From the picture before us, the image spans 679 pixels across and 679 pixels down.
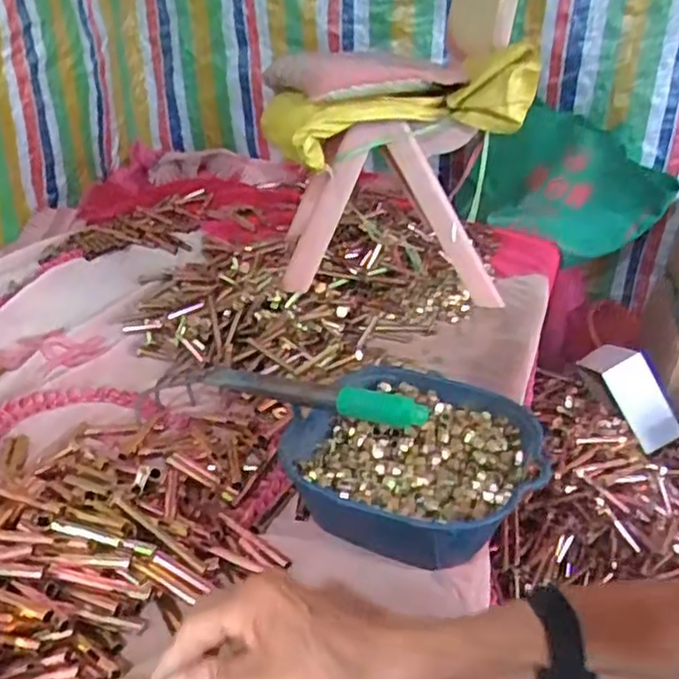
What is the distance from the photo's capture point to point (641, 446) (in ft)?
3.836

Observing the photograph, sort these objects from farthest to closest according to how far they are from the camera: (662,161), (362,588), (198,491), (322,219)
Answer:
(662,161), (322,219), (198,491), (362,588)

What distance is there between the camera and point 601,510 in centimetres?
102.8

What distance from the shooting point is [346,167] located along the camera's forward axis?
0.940 metres

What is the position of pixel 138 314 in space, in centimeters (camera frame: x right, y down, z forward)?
(-29.9, -3.8, 101.6)

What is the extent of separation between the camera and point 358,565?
59.7 centimetres

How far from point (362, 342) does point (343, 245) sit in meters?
0.245

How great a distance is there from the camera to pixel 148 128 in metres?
1.555

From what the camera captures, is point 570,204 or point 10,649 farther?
point 570,204

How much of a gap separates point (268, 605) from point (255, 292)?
592 millimetres

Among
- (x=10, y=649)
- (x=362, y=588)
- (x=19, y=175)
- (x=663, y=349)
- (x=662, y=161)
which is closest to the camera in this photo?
(x=10, y=649)

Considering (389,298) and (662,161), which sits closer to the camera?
(389,298)

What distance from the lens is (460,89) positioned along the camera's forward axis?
93.4 centimetres

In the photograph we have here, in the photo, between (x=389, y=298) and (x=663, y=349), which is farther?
(x=663, y=349)

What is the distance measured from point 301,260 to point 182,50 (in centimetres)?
65.7

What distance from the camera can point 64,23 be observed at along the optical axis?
1.311 metres

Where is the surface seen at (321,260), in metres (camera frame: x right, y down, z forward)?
(-0.030, -0.129, 1.114)

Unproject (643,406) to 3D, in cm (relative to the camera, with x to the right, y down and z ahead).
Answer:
(52.8, 11.6, 118.6)

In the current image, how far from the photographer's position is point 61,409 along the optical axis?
0.803 m

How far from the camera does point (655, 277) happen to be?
59.34 inches

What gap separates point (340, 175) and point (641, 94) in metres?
0.834

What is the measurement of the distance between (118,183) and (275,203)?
13.83 inches

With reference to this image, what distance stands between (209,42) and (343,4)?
30.6 centimetres
